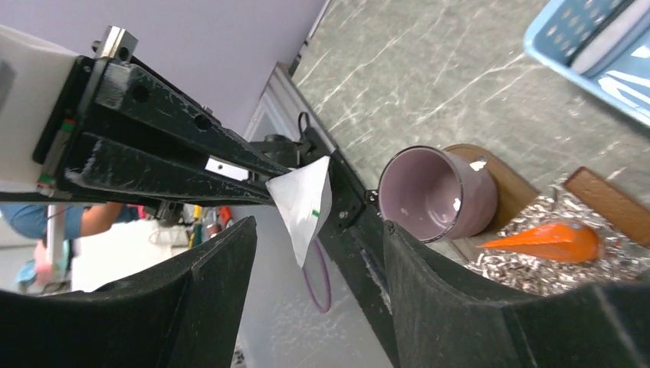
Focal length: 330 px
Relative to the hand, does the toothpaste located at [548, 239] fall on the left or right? Pretty sure it's right.
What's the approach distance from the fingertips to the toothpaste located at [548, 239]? Roughly 1.5 cm ahead of the tips.
